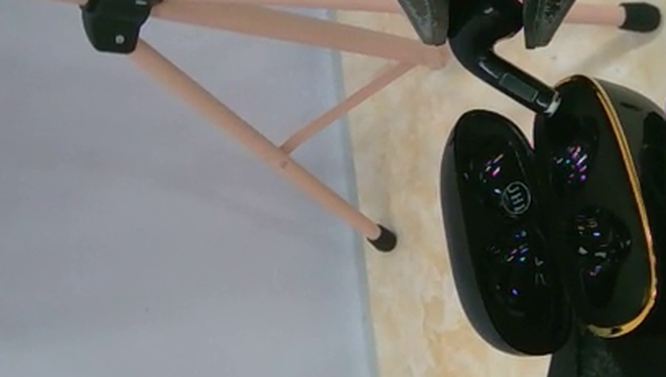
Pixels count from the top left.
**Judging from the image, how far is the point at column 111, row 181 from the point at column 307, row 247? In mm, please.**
Approx. 183 millimetres.

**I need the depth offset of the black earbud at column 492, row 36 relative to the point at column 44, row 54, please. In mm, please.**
Approx. -456 millimetres.

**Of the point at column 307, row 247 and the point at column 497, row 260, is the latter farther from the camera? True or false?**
False.

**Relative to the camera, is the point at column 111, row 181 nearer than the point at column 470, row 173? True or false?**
False.

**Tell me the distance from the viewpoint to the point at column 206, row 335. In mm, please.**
Approx. 612 millimetres.

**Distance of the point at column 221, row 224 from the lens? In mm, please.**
Approx. 643 millimetres.

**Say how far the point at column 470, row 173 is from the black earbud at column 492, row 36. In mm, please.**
Approx. 28 millimetres.

